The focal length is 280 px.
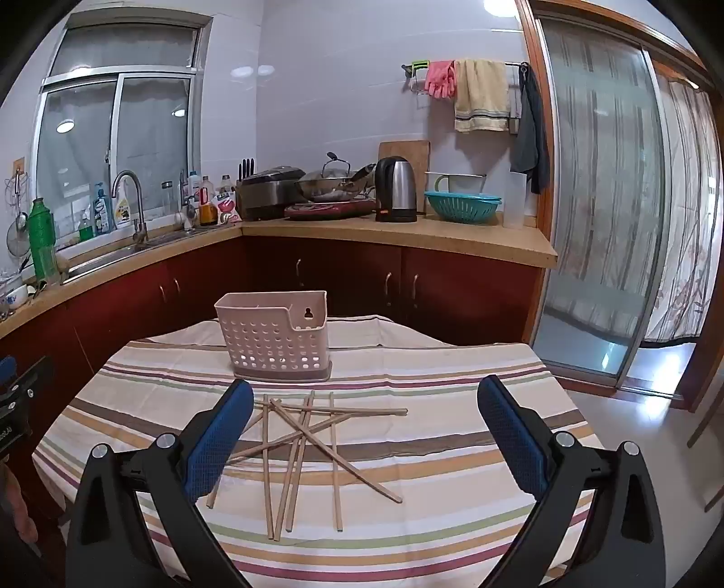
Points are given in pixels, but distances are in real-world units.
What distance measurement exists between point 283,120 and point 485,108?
1206 millimetres

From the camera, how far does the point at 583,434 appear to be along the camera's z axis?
0.296 meters

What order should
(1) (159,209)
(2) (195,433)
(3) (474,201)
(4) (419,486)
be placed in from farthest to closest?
(1) (159,209) → (3) (474,201) → (4) (419,486) → (2) (195,433)

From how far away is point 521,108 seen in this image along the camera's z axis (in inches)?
30.67

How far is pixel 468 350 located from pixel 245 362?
1.417ft

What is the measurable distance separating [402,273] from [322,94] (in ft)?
4.045

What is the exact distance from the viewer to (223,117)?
1.293 metres

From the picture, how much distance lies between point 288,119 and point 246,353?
157.2 centimetres

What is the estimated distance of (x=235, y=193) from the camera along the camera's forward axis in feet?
4.170

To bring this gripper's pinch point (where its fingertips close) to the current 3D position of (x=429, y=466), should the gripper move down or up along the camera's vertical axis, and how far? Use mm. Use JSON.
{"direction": "down", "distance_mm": 167}

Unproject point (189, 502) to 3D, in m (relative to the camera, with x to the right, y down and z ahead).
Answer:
(-0.041, 0.047, 0.043)

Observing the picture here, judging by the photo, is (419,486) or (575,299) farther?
(575,299)

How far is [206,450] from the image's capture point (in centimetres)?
6.4

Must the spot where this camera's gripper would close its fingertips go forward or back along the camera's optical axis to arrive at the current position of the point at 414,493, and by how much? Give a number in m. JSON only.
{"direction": "forward", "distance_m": 0.137}

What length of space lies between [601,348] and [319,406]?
5.261ft

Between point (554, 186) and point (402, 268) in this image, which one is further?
point (554, 186)

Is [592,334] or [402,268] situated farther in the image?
[592,334]

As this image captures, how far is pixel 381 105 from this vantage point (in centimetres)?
111.6

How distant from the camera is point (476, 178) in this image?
0.906 meters

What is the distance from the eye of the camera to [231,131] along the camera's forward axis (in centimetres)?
137.5

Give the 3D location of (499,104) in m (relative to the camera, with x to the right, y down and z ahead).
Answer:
(0.542, -0.805, 0.803)

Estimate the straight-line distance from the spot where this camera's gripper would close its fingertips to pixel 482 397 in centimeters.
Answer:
5.4

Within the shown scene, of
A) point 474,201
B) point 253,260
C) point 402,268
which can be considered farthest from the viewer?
point 253,260

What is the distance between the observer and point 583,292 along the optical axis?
1132 mm

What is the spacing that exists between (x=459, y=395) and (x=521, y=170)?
91.5cm

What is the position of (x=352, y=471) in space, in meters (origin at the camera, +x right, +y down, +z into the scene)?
(-0.015, 0.204, 0.296)

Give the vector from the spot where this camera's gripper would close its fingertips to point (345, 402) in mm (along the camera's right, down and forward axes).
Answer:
(-30, 117, 288)
